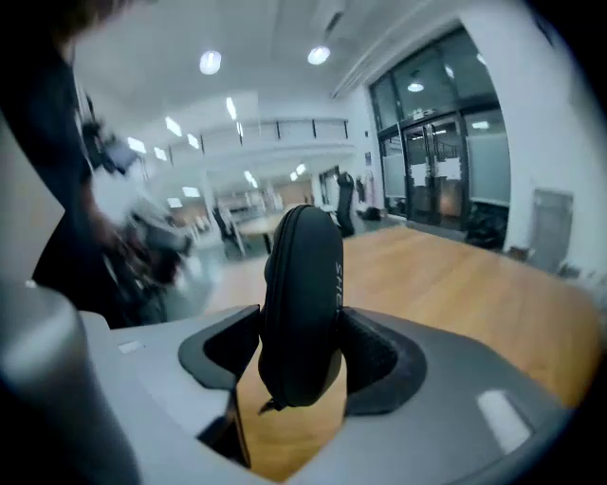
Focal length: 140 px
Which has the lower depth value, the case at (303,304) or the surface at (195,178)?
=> the case at (303,304)
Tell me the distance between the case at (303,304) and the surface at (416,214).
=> 4.04 m
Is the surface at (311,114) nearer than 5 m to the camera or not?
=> yes
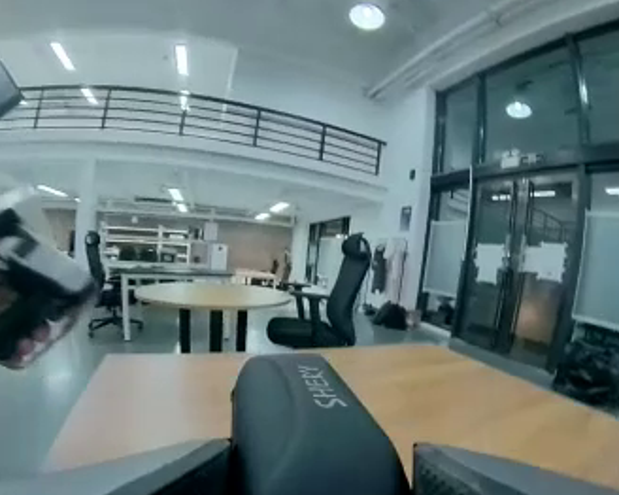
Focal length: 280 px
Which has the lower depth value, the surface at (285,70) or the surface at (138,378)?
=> the surface at (138,378)
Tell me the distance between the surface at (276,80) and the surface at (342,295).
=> 3.99 m
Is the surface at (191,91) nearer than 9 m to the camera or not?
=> yes
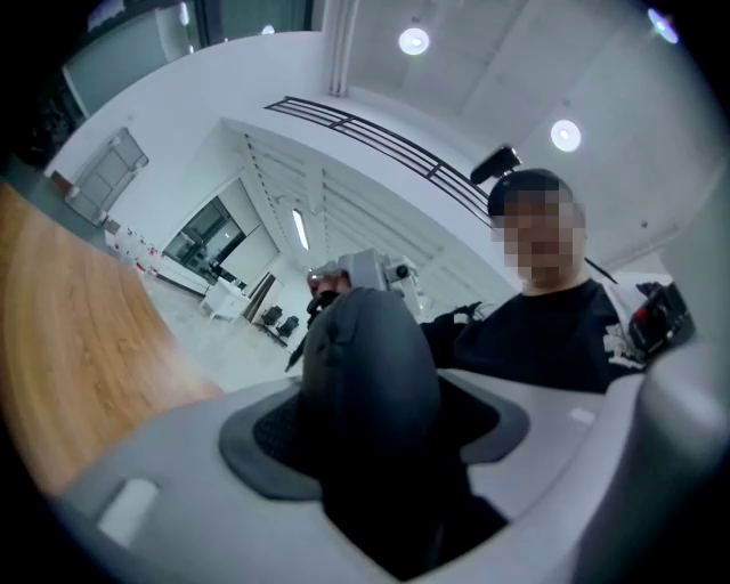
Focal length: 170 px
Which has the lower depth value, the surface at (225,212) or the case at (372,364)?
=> the case at (372,364)
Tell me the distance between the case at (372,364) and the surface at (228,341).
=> 4.01 m
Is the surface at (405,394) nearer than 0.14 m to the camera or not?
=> yes
